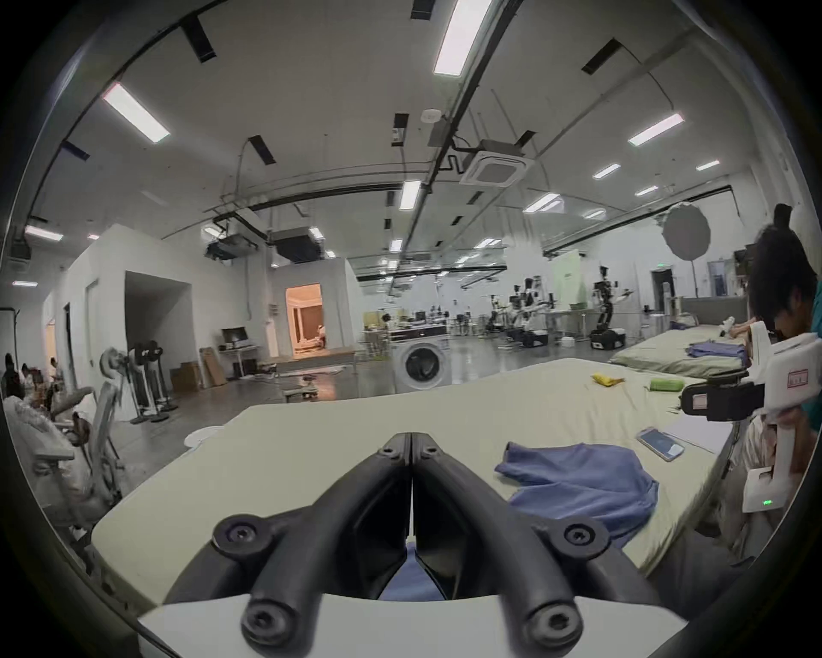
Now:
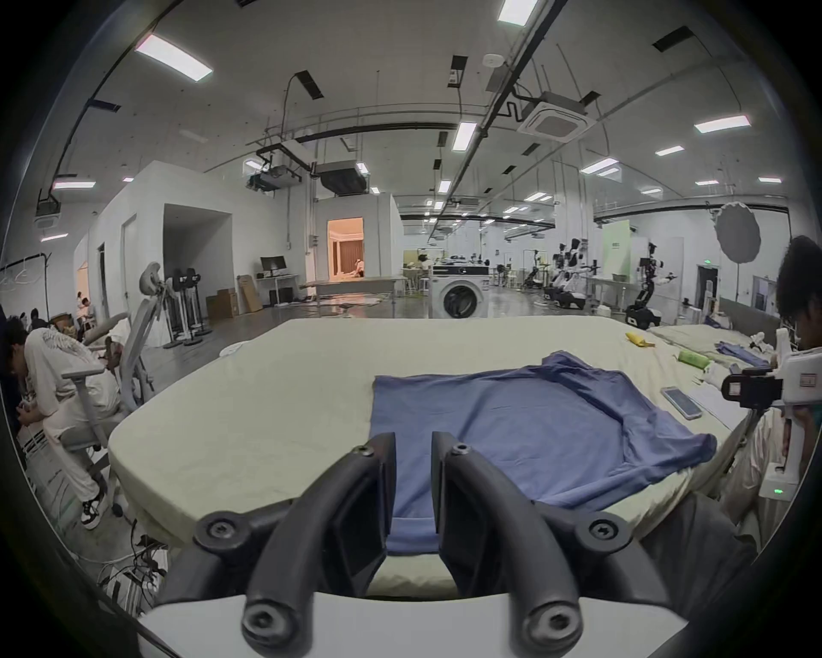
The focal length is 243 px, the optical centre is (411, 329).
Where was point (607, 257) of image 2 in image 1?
[562, 289]
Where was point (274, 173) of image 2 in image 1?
[231, 241]
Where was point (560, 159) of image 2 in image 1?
[504, 203]
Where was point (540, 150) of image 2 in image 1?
[484, 197]
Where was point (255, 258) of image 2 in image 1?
[217, 330]
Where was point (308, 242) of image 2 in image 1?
[268, 311]
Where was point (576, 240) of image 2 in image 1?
[529, 280]
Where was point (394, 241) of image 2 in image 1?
[352, 305]
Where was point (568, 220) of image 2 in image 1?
[519, 260]
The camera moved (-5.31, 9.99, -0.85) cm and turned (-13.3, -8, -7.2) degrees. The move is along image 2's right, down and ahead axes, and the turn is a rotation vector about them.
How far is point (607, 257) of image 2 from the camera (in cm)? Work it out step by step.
Same point in image 1: (562, 289)
Lens distortion: too large to triangulate
Estimated depth ≈ 449.5 cm
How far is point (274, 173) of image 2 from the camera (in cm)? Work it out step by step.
Same point in image 1: (231, 241)
Lens distortion: too large to triangulate
Estimated depth ≈ 462.9 cm
